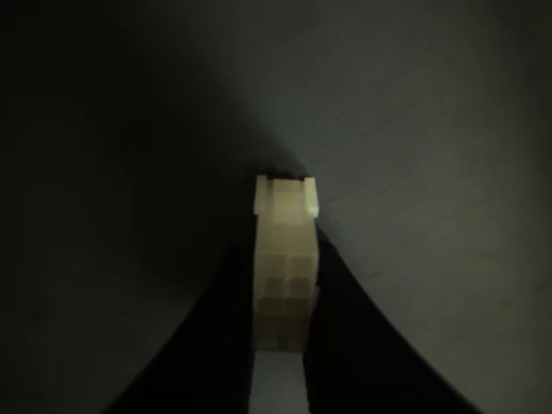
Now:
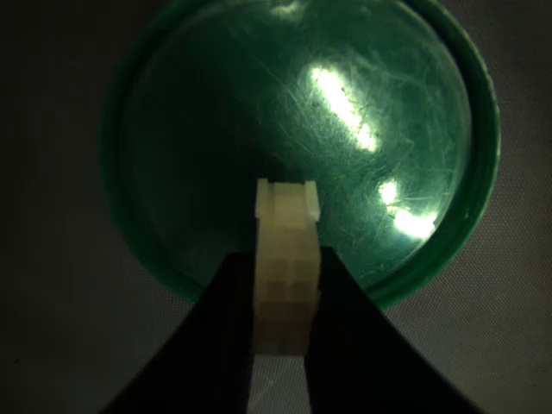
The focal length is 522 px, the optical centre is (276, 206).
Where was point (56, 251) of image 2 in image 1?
out of view
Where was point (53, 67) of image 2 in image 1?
out of view
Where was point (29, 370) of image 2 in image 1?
out of view
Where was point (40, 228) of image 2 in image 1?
out of view
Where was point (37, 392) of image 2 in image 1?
out of view
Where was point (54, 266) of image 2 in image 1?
out of view
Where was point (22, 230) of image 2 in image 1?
out of view
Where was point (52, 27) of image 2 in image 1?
out of view
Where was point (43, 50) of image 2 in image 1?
out of view
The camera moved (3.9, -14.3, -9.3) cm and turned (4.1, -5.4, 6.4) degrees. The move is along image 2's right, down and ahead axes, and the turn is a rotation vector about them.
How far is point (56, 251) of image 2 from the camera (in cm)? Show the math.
Same point in image 1: out of view, so can't triangulate
Estimated depth ≈ 14.4 cm
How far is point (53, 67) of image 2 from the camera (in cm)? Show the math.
Same point in image 1: out of view, so can't triangulate
Estimated depth ≈ 12.4 cm
